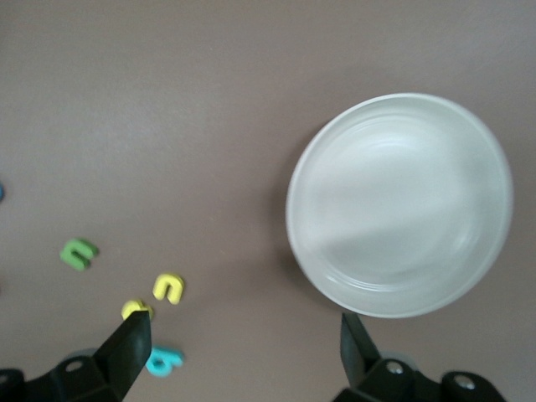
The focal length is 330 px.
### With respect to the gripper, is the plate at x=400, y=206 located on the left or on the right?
right

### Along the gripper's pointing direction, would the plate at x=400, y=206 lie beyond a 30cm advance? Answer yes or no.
no

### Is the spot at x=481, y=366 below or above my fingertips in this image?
below

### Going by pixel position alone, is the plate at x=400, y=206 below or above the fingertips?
above

